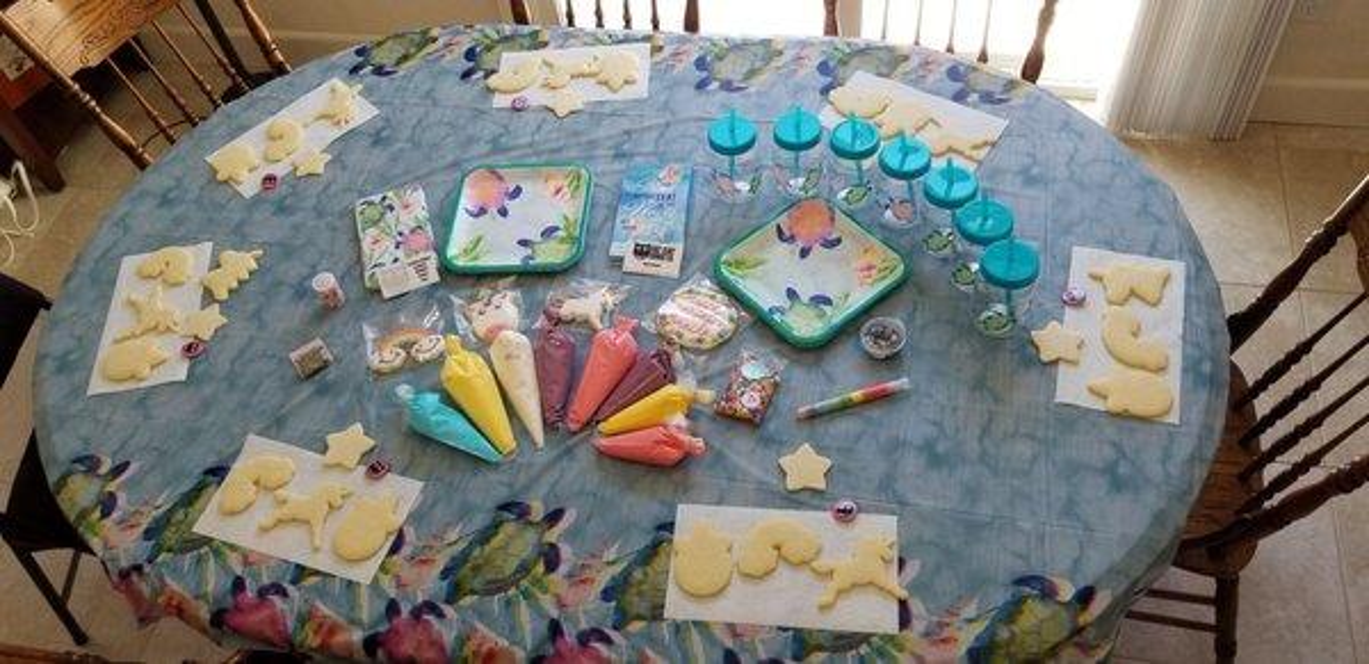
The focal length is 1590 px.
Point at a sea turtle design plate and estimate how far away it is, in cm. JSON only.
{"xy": [808, 272], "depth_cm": 237.8}
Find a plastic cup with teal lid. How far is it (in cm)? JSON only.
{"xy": [1007, 284], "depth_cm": 221.1}
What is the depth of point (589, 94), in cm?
268.3
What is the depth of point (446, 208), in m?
2.555
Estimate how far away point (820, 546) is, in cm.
212.1
